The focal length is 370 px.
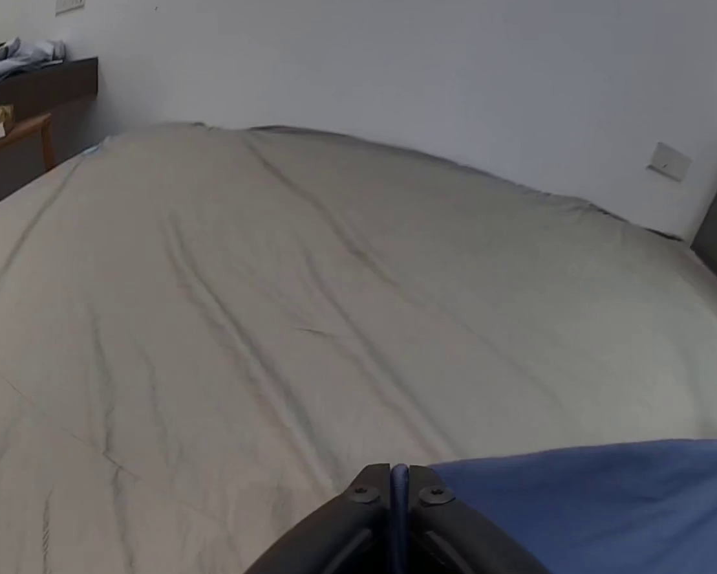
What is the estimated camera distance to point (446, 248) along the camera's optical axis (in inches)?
23.19

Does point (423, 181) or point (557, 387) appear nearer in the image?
point (557, 387)

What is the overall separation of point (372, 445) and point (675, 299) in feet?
2.528

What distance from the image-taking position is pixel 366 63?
0.930 metres

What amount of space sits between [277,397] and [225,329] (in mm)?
104

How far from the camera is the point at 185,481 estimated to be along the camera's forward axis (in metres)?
0.237

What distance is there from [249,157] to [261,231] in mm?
380

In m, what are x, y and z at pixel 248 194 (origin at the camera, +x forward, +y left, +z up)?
(0.648, 0.203, 0.169)

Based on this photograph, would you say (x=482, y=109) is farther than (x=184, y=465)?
Yes

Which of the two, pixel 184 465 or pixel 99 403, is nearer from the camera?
pixel 184 465

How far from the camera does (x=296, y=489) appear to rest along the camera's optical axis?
0.811 feet

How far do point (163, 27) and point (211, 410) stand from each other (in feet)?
4.044

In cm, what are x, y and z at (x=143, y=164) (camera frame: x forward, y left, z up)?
(73.5, 49.9, 28.1)

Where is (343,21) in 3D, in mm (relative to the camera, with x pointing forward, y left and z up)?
(868, 64, 744)

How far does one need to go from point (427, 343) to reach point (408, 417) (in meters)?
0.103

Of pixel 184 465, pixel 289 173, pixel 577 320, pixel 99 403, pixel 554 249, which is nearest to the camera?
pixel 184 465

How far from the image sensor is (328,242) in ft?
1.784

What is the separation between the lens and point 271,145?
92.4cm

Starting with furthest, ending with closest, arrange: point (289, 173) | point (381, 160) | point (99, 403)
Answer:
1. point (381, 160)
2. point (289, 173)
3. point (99, 403)

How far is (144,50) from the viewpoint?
943mm

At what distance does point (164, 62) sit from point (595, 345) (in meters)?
1.382

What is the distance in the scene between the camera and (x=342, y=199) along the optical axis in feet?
2.234

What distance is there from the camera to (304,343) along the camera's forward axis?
1.220 ft
